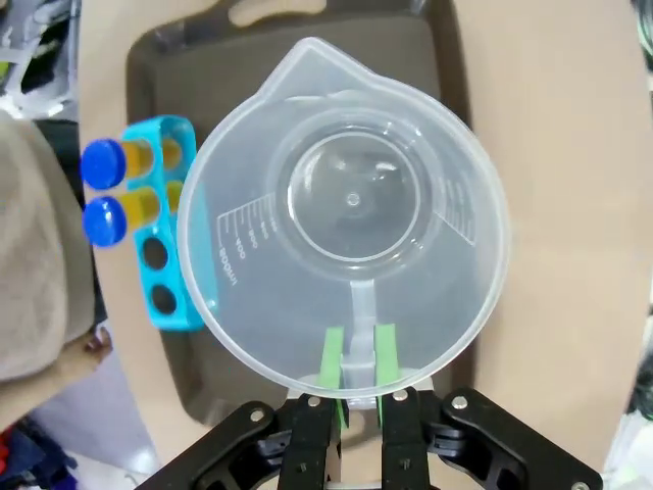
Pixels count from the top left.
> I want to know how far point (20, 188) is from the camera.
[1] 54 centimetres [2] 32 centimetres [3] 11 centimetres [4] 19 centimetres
2
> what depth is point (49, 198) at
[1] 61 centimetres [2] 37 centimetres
2
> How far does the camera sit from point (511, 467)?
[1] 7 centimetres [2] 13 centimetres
1
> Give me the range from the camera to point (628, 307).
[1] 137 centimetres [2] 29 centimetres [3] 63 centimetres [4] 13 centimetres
2
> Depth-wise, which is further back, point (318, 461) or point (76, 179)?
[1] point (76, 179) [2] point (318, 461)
1
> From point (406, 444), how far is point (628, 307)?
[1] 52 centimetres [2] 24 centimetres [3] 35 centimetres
3
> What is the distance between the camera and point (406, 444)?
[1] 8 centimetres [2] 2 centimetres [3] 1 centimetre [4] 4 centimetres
1
